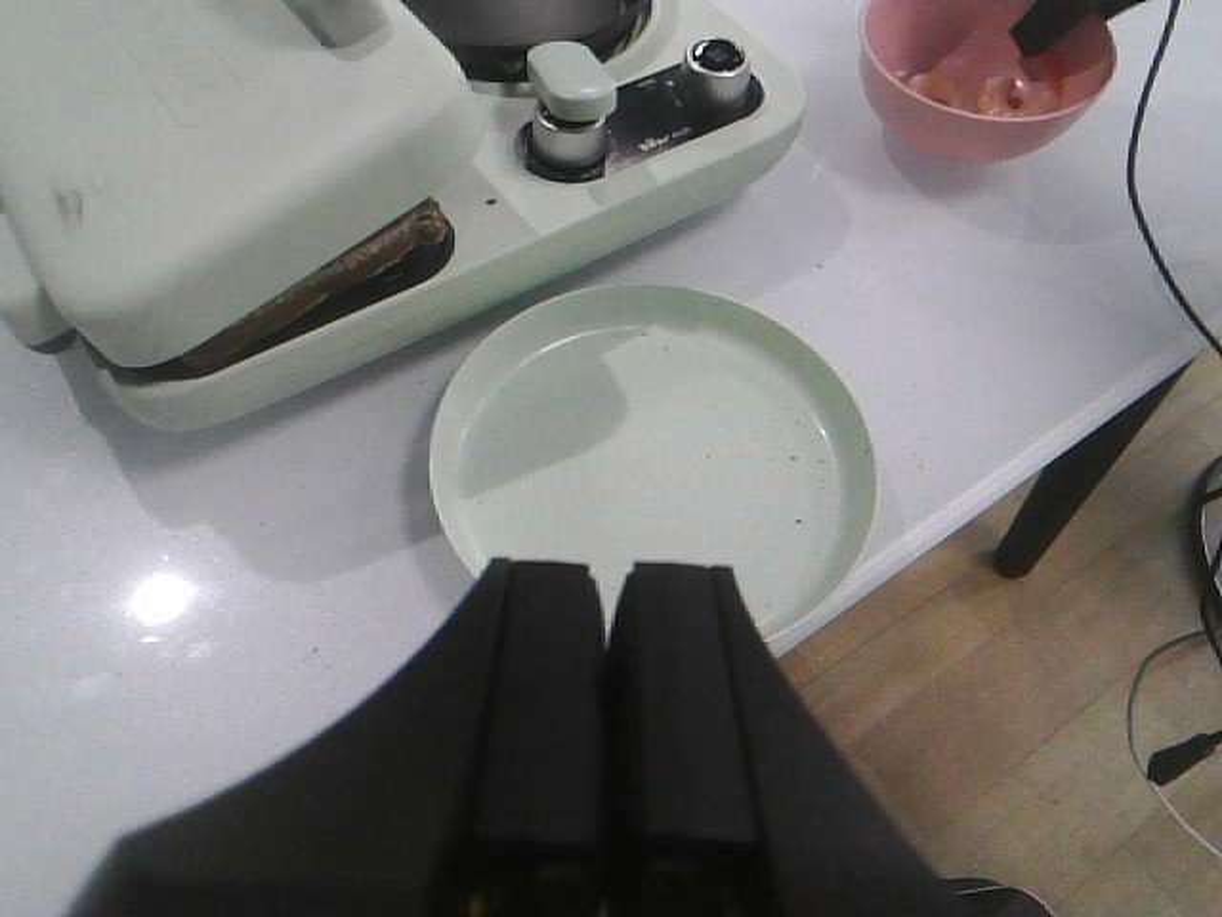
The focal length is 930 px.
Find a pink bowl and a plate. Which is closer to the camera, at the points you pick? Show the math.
Pink bowl: at (909, 37), depth ≈ 52.2 cm
Plate: at (625, 425), depth ≈ 41.1 cm
Depths: 41.1 < 52.2
Closer to the camera: plate
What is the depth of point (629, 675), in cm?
9.0
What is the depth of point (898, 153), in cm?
53.7
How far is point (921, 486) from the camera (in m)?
0.407
